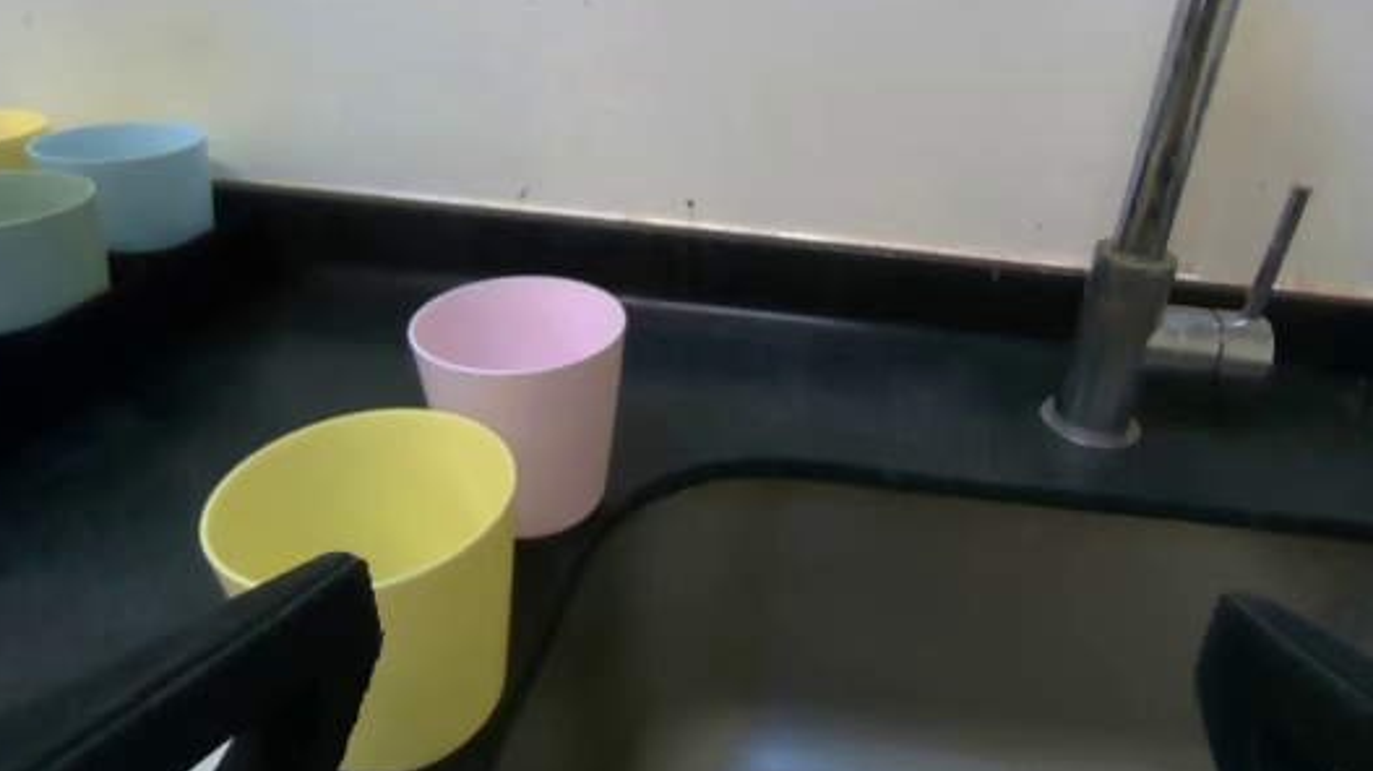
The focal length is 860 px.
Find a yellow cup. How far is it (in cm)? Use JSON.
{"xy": [384, 485], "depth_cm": 26.0}
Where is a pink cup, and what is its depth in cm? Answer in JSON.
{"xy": [517, 337], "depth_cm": 34.1}
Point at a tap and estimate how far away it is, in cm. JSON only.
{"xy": [1137, 334], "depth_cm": 37.9}
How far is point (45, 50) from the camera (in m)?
0.488
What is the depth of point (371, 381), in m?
0.414
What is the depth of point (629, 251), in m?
0.491
